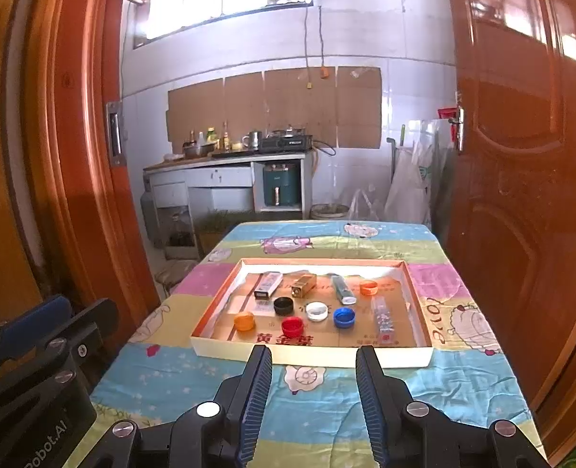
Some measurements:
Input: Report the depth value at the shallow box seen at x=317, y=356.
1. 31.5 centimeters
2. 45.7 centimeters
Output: 1.
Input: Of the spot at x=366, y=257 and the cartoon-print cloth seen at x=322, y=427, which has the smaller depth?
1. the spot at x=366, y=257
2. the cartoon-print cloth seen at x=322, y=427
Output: 2.
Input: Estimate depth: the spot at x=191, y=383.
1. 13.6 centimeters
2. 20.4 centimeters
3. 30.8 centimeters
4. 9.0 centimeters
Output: 3.
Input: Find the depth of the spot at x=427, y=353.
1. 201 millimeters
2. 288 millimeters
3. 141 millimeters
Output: 2.
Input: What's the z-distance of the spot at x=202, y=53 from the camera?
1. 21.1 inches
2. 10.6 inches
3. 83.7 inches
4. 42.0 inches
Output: 3.
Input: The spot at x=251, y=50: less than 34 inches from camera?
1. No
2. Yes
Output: 1.
